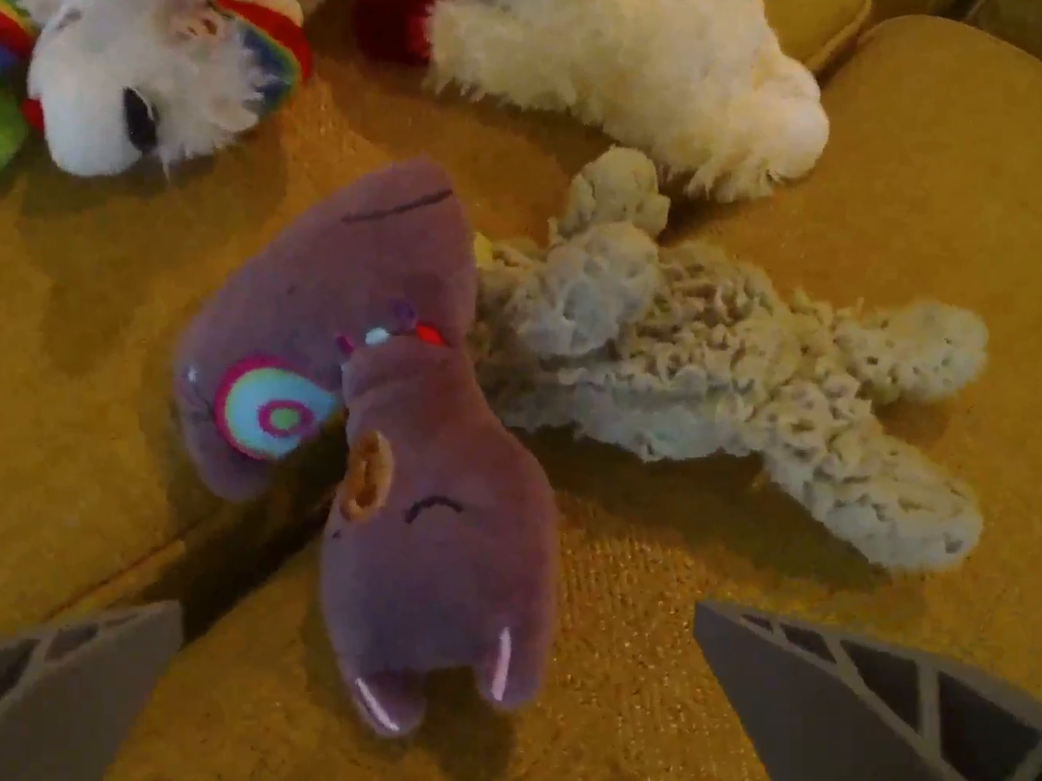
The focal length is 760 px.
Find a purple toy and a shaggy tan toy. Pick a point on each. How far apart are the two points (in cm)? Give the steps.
Purple toy: pixel (352, 315), depth ≈ 14.1 cm
Shaggy tan toy: pixel (671, 352), depth ≈ 14.9 cm
Difference across the image ≈ 6.3 cm
Depth difference = 14.9 − 14.1 = 0.8 cm
Distance = √(difference across the image² + depth difference²) = √(6.3² + 0.8²) = 6.4 cm
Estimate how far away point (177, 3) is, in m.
0.167
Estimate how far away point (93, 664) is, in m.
0.086
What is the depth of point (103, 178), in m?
0.201
